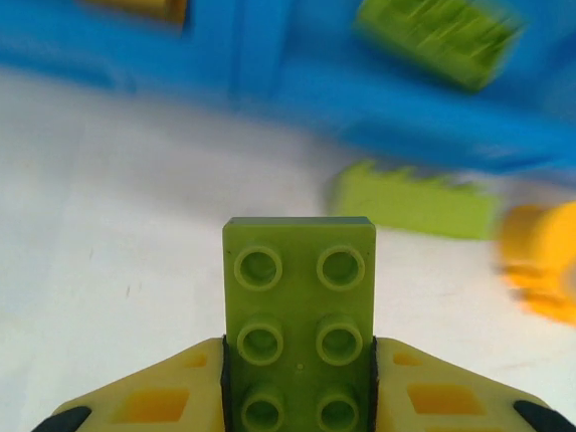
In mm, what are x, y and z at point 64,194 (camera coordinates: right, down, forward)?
(-98, -10, 175)

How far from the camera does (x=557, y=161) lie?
0.454ft

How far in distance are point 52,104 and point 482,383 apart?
19.2 cm

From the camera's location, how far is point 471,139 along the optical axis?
135 millimetres

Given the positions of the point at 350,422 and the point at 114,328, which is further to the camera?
the point at 114,328

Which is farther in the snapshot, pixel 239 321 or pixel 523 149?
pixel 523 149

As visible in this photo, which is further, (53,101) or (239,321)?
(53,101)

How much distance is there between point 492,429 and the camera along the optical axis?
56 mm

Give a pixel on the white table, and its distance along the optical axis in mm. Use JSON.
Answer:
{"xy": [93, 225], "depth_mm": 175}

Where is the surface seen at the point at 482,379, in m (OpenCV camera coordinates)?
(0.035, 0.029, 0.070)

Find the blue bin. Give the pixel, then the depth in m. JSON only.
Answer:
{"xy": [275, 64], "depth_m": 0.121}

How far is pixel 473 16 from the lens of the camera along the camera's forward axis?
0.17 m

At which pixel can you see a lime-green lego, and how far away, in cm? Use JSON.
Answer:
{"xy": [301, 305], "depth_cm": 8.3}

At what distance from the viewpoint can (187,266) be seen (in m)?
0.18

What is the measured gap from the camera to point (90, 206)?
0.575 feet

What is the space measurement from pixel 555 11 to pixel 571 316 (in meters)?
0.14

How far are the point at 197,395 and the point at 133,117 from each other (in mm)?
144

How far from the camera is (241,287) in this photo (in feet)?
0.27

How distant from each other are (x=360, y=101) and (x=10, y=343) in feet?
0.57

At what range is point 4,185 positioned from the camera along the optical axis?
17.2 centimetres
